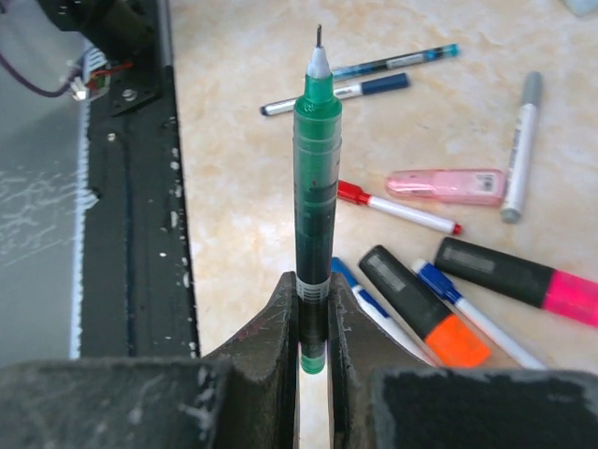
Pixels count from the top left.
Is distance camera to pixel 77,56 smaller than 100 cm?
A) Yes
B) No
A)

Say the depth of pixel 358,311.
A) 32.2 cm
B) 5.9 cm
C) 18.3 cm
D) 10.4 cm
D)

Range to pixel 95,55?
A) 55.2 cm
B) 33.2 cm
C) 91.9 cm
A)

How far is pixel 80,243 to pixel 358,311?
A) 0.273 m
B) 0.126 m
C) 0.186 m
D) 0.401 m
D)

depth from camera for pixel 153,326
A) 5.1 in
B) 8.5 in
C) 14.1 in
C)

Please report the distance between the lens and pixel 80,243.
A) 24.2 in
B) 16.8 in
B)

